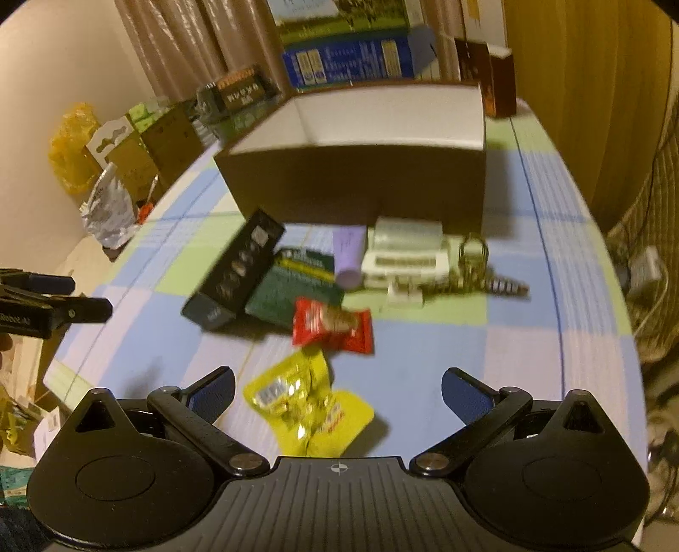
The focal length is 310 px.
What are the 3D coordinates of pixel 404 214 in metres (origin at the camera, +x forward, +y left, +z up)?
(0.347, -0.075, 0.090)

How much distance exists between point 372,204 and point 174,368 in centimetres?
29.2

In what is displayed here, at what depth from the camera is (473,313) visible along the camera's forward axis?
27.8cm

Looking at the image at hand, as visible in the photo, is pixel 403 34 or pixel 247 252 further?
pixel 403 34

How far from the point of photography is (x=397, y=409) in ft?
0.787

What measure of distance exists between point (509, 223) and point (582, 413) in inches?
12.92

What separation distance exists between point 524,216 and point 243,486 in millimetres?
404

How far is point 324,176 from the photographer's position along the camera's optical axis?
343 millimetres

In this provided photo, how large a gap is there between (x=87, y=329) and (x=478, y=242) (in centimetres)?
57.4

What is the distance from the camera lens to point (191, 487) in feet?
0.148

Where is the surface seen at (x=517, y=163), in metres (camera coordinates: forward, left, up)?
(0.408, -0.281, 0.203)

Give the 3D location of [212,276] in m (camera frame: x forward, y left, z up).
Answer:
(0.280, 0.116, 0.016)

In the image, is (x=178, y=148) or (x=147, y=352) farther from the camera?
(x=178, y=148)

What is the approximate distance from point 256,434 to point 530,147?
1.875 feet

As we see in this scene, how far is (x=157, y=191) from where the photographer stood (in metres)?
1.161

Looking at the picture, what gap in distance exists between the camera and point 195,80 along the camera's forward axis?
4.784 ft

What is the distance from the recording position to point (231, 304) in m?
0.283

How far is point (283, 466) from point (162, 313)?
0.394m

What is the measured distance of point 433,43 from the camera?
0.528 metres

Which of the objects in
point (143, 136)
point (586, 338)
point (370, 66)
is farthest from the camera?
point (143, 136)

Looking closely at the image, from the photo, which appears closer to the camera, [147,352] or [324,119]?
[147,352]

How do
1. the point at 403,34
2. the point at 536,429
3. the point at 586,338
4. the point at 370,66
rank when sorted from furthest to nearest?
the point at 370,66
the point at 403,34
the point at 586,338
the point at 536,429

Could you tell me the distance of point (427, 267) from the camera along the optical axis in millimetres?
293
